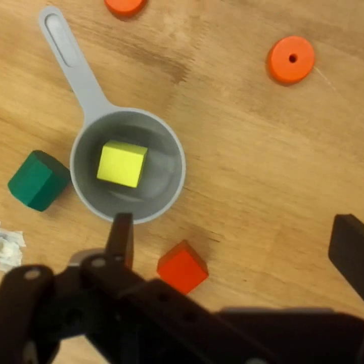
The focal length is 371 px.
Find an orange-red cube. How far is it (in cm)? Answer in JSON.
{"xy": [183, 268], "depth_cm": 30.9}
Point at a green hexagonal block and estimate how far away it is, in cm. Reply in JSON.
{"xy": [38, 180], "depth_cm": 29.8}
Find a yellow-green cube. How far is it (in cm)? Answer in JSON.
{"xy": [121, 163], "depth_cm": 29.9}
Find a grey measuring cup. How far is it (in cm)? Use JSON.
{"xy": [160, 185], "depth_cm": 32.8}
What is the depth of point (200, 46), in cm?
31.5
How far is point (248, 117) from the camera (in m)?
0.321
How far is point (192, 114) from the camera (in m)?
0.323
